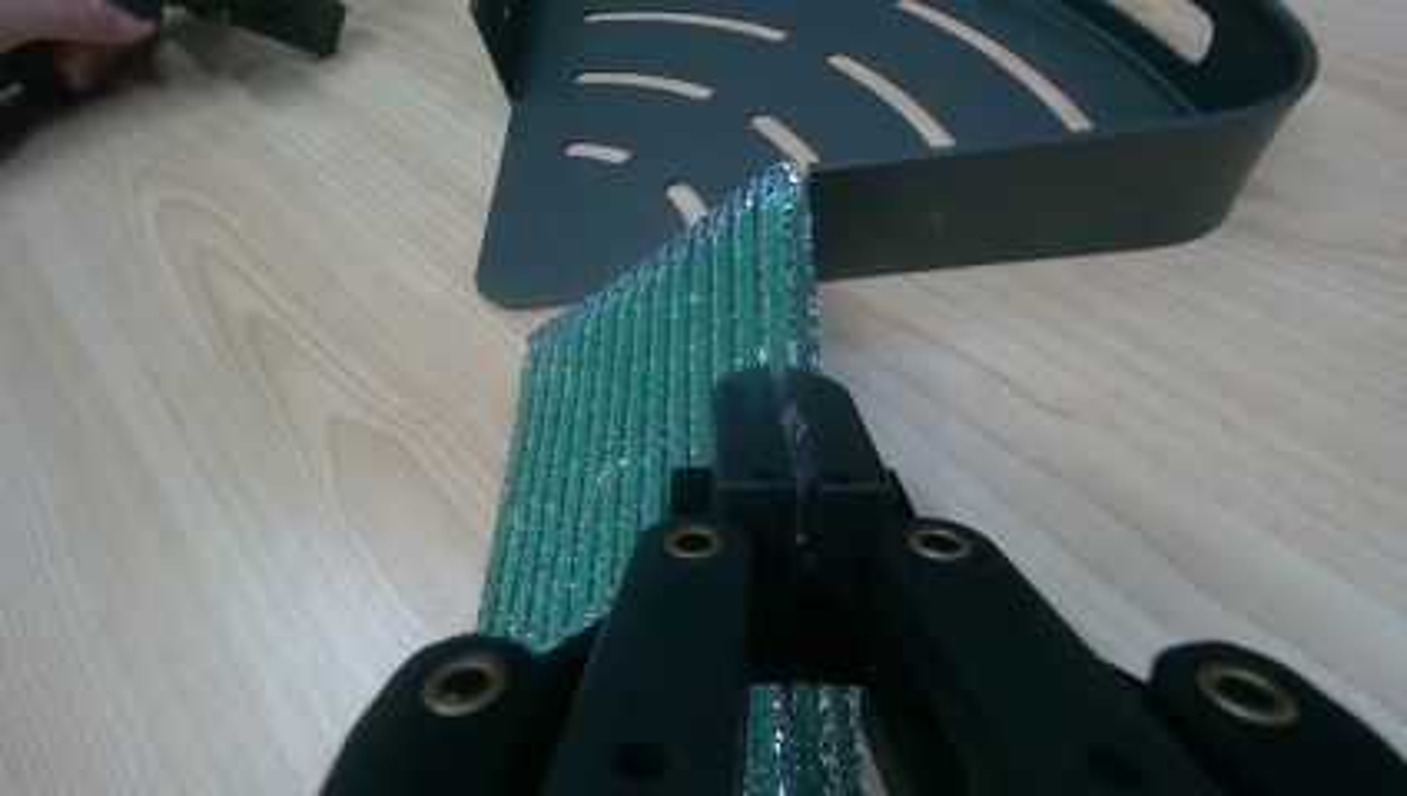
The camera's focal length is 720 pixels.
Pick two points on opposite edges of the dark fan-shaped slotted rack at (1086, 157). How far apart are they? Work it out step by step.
Physical size: about 22.0 cm
Edge pixels: (506, 152), (1259, 152)
Size in the image = 1259 - 506 = 753 px
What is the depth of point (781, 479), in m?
0.080
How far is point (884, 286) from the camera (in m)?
0.200
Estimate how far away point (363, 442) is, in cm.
19.9
